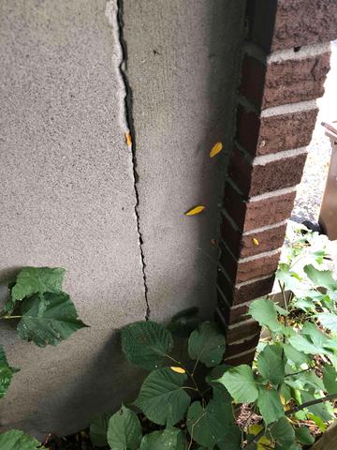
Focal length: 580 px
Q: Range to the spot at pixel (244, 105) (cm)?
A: It's 84.5cm away.
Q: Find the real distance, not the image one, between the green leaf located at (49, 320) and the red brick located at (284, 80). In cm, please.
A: Just about 52.9cm.
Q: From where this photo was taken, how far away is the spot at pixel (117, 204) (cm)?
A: Around 91.1cm.
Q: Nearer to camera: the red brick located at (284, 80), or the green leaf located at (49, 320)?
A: The red brick, it seems.
